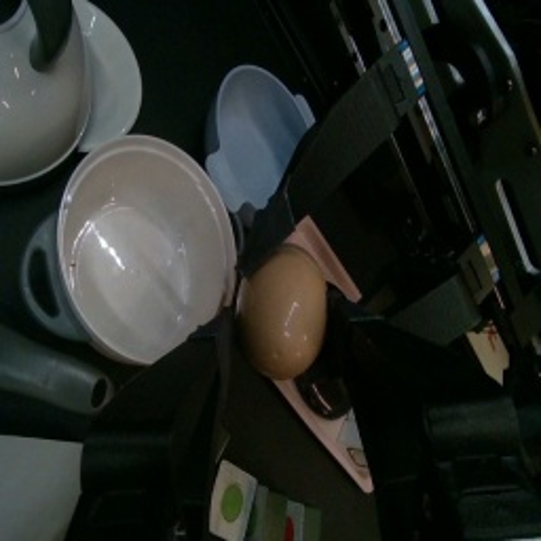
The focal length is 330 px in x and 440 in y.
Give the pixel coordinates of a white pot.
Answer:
[132,250]

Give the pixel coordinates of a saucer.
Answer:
[117, 83]

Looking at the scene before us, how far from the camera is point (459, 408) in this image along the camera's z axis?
0.07m

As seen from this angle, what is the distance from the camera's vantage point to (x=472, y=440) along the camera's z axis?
2.82 inches

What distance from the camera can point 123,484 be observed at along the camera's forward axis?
0.07 m

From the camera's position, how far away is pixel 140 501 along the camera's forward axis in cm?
6.9

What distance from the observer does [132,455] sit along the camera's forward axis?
69 millimetres

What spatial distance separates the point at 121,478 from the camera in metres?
0.07

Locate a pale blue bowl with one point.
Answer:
(265, 127)

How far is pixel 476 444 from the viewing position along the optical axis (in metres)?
0.07
